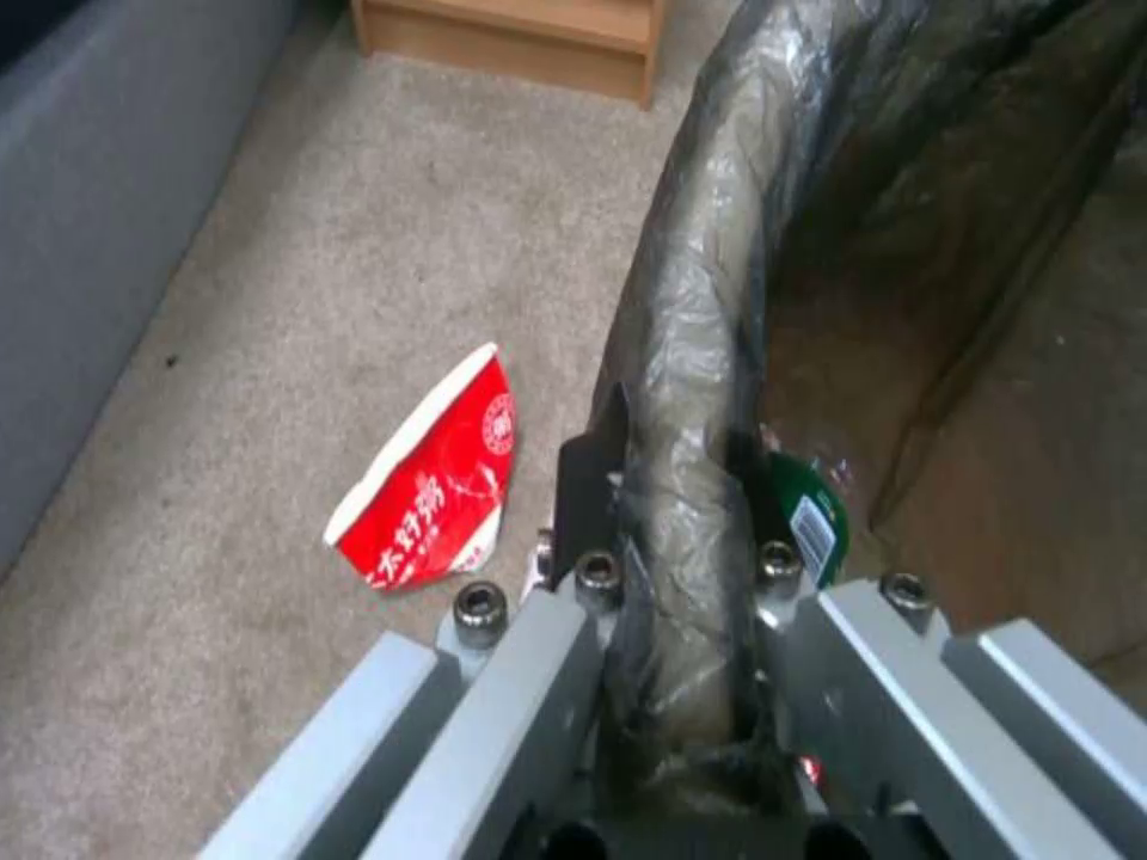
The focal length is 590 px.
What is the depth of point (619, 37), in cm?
74.3
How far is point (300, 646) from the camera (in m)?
0.431
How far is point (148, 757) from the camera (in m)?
0.387
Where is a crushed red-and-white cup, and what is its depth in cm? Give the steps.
Pixel: (430, 484)
Opposite edges: (394, 435), (500, 519)
Span in pixels = √((500 − 394)² + (519 − 435)²) = 135 px
Real span ≈ 10.0 cm
Distance = focal length × real span ÷ span in pixels = 590 × 10.0 ÷ 135 = 43.7 cm
